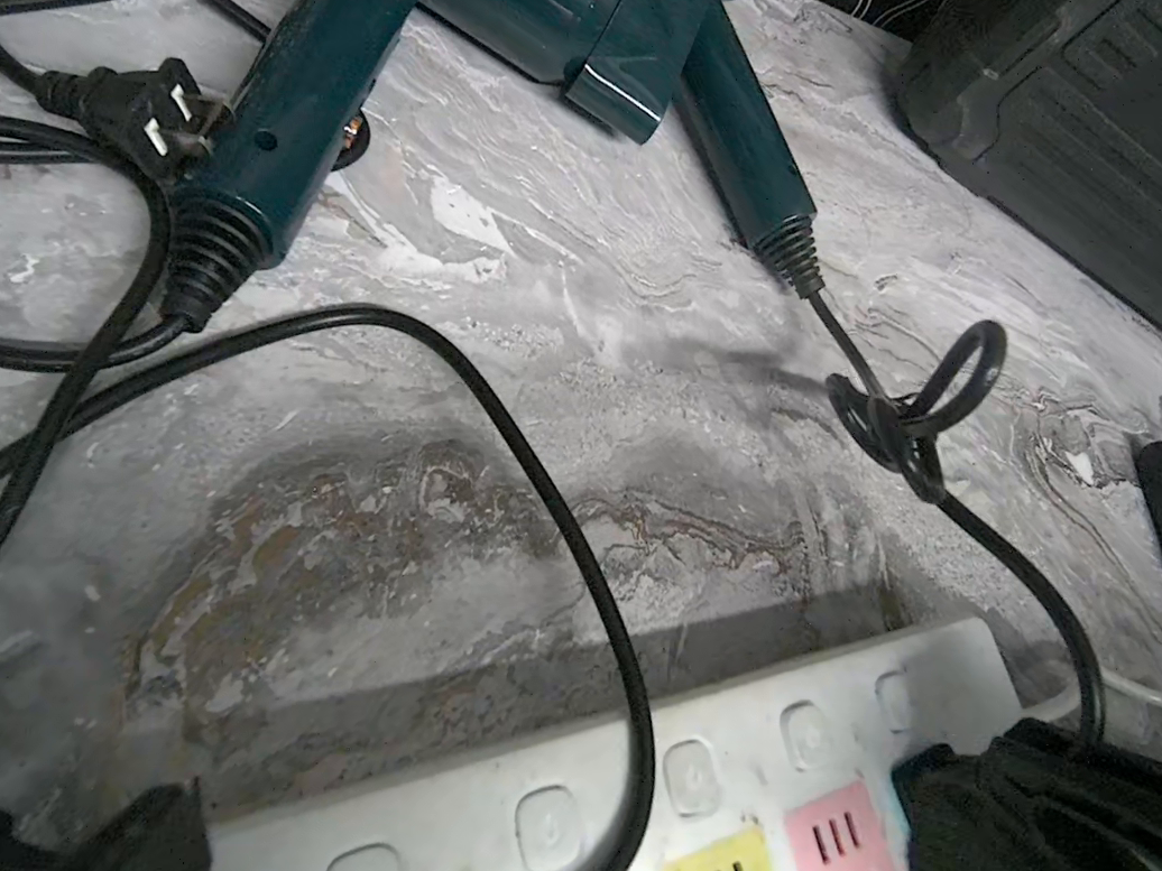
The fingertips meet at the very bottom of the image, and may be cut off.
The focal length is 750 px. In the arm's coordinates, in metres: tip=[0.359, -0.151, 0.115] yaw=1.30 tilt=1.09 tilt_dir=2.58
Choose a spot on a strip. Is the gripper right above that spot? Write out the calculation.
Strip: at (435, 851)
Going straight down, the gripper lands at: (387, 851)
Error right in the image ≈ 0.010 m
Error up in the image ≈ 0.001 m
Image right, in the arm's axes = (cos(yaw), sin(yaw)) = (cos(1.30), sin(1.30)) = (0.267, 0.964)
Image up, in the arm's axes = (-sin(yaw), cos(yaw)) = (-0.964, 0.267)
Move = error right * image right + error up * image up = 0.010 * (0.267, 0.964) + 0.001 * (-0.964, 0.267) = (0.002, 0.010) m
Goal = tip + move = (0.359, -0.151) + (0.002, 0.010) = (0.361, -0.141) m
Length of the move = sqrt(0.002^2 + 0.010^2) = 0.010 m
Lined up (within 0.02 m)? 0.010 < 0.02, so yes
